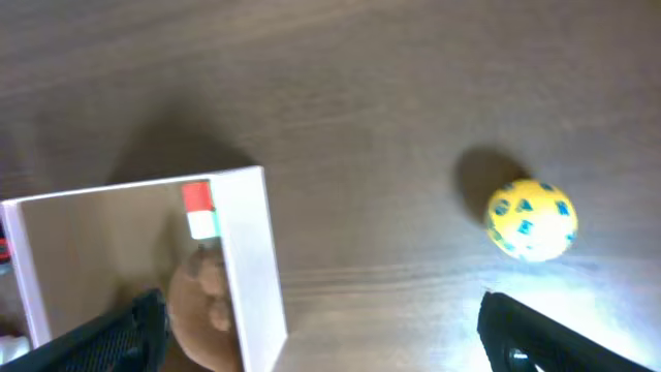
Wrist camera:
What is the forward (approach-axis) distance from the jaw tips to the brown plush near (198, 296) (cm)? Number only. 15.2
How much more forward travel do the fingers need to be level with the yellow ball (cm)? Number only. 15.3
Estimate the left/right move needed to align the gripper with the brown plush near (198, 296). Use cm. left by 11.3
By how much, and which way, is the yellow ball off to the side of the gripper (cm)? right by 15.6
